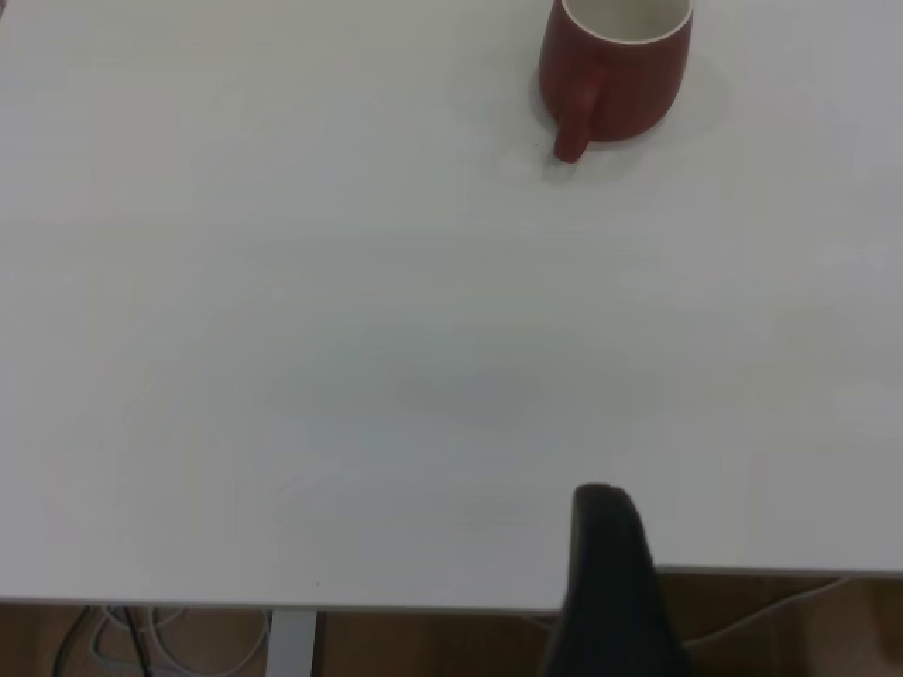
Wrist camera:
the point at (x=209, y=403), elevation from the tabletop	0.0 centimeters
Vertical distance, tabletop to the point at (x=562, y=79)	4.1 centimeters
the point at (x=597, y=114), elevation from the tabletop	3.4 centimeters
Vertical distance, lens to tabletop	45.7 centimeters
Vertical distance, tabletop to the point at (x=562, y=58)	5.2 centimeters
